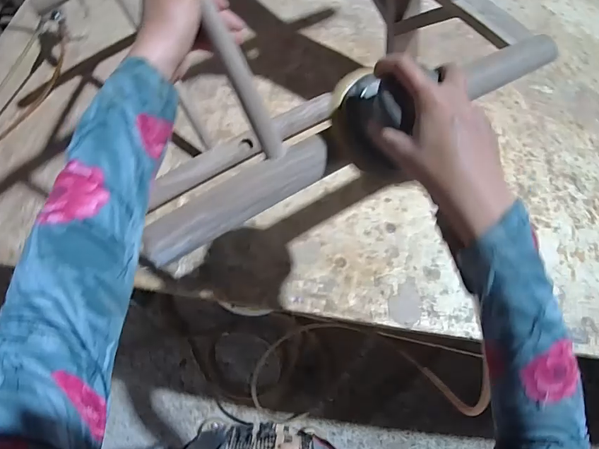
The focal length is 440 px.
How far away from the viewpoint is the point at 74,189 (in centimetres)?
25.2

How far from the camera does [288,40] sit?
0.832 m

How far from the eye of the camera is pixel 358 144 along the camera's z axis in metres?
0.380

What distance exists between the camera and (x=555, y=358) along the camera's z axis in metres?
0.278

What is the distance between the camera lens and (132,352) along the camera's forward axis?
1.255 metres

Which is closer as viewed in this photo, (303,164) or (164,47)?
(164,47)

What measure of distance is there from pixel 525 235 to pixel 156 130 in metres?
0.272

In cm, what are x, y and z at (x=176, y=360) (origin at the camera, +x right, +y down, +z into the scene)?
(-37.5, 41.8, 126.4)

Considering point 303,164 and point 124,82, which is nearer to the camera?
point 124,82

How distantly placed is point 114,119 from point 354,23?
2.434 ft

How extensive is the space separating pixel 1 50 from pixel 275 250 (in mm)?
912

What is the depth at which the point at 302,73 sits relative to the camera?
0.783 metres

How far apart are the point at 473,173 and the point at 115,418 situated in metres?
1.284

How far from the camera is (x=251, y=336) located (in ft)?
4.267

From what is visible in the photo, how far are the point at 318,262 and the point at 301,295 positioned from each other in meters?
0.056

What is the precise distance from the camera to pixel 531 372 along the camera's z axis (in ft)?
0.930

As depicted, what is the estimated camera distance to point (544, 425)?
27.6 cm

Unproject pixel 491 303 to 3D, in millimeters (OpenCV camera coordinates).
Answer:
(144, 52, 297)

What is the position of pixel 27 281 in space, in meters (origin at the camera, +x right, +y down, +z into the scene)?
(-0.163, 0.031, 0.224)

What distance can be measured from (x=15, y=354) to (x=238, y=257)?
44.7 cm
